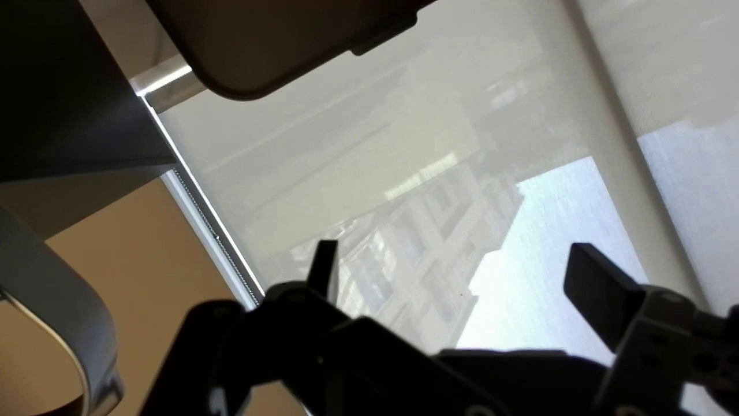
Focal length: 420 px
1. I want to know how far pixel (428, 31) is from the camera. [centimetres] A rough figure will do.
82 centimetres.
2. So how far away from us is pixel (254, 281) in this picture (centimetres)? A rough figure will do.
87 centimetres.
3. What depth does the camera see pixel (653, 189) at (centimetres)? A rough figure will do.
87 centimetres.
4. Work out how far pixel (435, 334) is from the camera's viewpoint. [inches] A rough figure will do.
37 inches.
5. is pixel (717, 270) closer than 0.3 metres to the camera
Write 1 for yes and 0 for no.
0
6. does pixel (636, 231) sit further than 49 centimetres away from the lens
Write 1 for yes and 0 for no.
1
